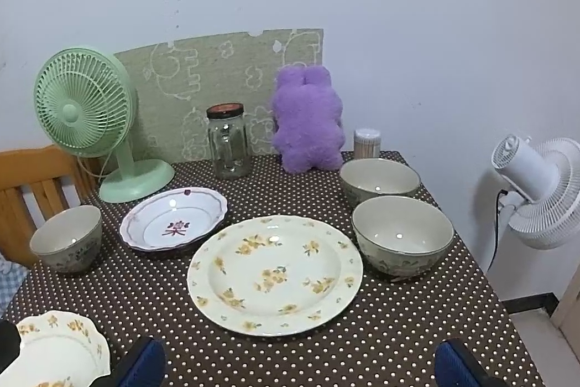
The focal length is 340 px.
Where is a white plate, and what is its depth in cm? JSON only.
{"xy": [278, 274], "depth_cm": 42.6}
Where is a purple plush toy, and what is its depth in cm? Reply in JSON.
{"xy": [308, 139], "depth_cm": 62.2}
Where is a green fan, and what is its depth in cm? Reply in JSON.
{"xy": [84, 94], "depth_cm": 43.4}
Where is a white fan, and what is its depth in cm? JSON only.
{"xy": [551, 201], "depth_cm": 61.4}
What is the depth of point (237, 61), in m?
0.626
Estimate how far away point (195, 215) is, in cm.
53.8
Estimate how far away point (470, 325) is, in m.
0.354
